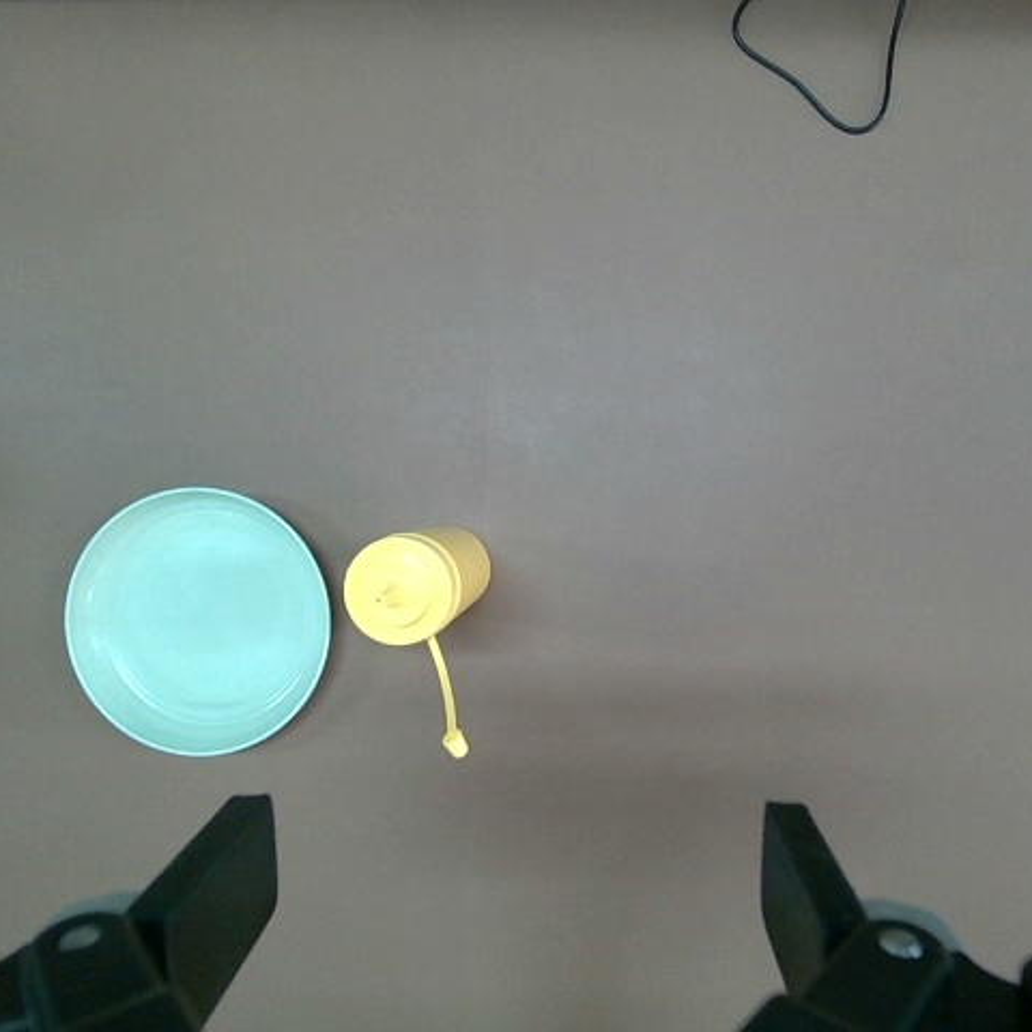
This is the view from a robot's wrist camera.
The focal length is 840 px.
Tell me if the mint-green plate at pixel (196, 603) would slide into a 40 centimeters opening without touching the sides. Yes or no?

yes

